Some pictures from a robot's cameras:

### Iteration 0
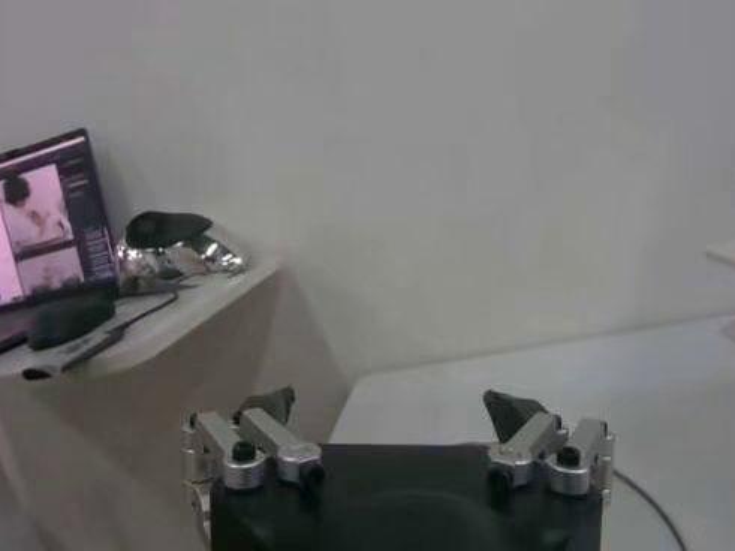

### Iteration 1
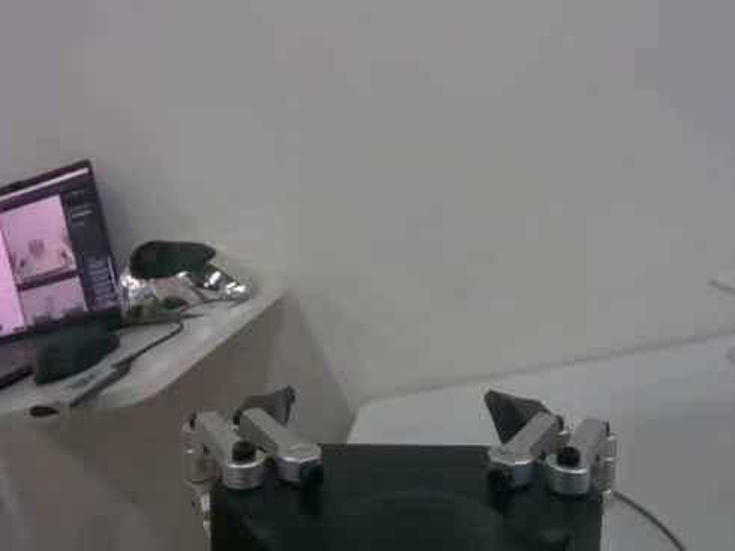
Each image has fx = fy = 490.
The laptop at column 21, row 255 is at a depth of 77.8 centimetres.
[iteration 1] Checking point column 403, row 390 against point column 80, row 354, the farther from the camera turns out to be point column 403, row 390.
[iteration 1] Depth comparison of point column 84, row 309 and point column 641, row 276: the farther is point column 84, row 309.
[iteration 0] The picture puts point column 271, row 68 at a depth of 67.8 centimetres.
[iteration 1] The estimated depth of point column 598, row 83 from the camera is 61.1 centimetres.
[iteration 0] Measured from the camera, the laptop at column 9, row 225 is 78.0 centimetres away.
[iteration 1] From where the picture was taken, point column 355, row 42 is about 65.5 centimetres away.
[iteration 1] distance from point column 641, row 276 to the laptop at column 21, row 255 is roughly 92.2 centimetres
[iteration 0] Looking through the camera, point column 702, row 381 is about 50.9 centimetres away.
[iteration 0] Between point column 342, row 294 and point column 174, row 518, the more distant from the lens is point column 174, row 518.
